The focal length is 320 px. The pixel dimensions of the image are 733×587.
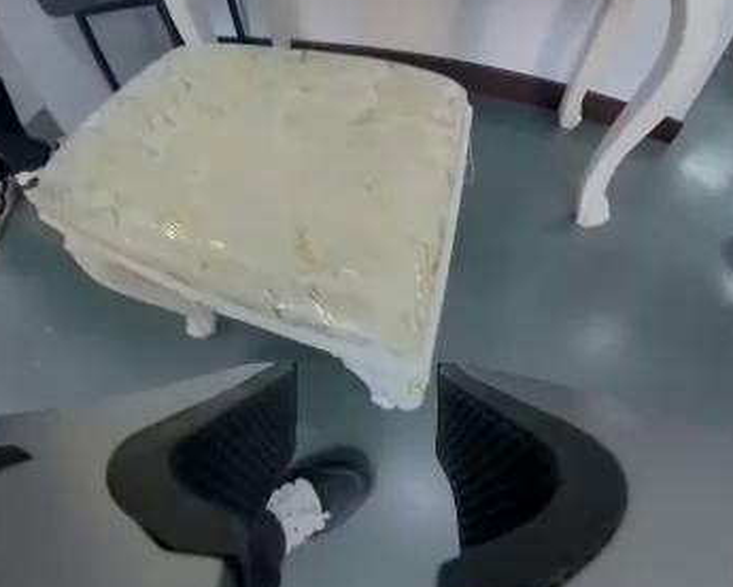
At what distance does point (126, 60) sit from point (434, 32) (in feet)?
3.47

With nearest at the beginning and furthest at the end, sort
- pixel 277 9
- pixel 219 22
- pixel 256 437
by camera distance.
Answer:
pixel 256 437
pixel 277 9
pixel 219 22

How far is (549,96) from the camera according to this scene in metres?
0.79

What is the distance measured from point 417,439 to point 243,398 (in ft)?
1.67

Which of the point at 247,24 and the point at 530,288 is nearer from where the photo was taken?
the point at 530,288

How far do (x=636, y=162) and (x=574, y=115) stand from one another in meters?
0.24

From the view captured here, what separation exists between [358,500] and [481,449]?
47.0 centimetres

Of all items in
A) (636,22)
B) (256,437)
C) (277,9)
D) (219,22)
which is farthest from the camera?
(219,22)

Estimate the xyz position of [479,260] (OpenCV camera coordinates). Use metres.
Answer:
(0.234, -0.062, 0.652)

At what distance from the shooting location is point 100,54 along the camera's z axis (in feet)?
2.19

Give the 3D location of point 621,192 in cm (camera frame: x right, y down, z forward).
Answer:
(68.4, -23.2, 69.4)

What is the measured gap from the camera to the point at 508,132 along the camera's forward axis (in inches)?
31.06

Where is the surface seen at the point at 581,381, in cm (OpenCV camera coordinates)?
(39.2, 18.3, 55.1)

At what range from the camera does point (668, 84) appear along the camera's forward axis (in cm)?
32.5

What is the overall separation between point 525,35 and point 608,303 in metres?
0.74

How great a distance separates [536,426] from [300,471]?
481 mm

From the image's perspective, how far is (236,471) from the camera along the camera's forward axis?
0.300 ft

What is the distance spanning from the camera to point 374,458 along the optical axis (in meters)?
0.53

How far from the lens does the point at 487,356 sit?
0.58 metres

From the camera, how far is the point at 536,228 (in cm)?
67.4

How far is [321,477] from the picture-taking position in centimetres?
46.1

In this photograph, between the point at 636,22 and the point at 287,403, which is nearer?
the point at 287,403
